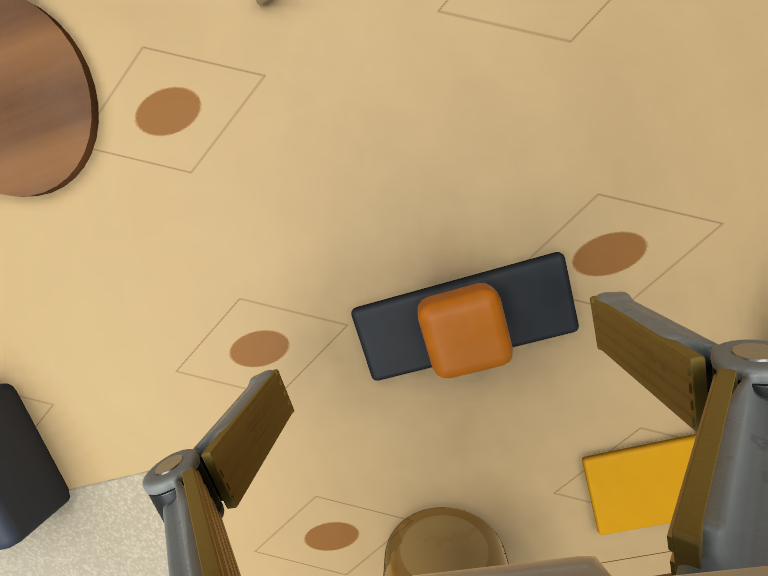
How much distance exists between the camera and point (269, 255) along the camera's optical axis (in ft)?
0.727

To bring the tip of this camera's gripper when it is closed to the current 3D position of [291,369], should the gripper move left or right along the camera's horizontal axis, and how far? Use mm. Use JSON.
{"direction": "left", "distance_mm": 81}

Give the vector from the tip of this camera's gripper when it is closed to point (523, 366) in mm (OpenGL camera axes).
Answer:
(66, -16, -58)

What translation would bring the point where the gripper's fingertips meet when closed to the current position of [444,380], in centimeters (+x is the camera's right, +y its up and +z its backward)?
(1.8, -2.7, -6.3)

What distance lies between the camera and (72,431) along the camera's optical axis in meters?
0.259

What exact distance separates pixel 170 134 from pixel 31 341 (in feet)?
0.569

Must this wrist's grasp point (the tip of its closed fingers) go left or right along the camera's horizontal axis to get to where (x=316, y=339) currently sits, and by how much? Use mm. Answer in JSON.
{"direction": "left", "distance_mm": 64}

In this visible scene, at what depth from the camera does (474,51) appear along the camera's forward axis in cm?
19.1

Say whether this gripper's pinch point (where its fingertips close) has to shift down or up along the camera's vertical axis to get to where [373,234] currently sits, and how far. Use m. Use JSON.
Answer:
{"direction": "up", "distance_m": 0.064}

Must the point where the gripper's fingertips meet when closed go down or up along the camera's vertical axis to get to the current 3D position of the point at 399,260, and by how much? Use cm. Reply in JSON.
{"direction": "up", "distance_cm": 4.9}

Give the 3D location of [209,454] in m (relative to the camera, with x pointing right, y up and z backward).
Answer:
(-0.059, -0.056, -0.122)

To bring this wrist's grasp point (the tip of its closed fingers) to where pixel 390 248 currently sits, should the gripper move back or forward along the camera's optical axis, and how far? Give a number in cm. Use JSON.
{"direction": "forward", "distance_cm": 4.8}

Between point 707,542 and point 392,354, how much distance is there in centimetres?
17.2

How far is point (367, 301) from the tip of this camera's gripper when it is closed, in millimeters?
68

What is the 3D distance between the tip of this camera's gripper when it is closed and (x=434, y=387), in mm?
73

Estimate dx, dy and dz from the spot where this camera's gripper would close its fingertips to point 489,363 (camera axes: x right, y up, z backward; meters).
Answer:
(0.035, -0.008, -0.024)

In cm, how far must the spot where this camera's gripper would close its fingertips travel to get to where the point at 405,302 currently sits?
5.5

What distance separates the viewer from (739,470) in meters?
0.069

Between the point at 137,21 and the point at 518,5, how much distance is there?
8.04 inches

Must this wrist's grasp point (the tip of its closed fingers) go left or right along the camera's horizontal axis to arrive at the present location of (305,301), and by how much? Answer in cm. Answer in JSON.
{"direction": "left", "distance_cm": 7.0}
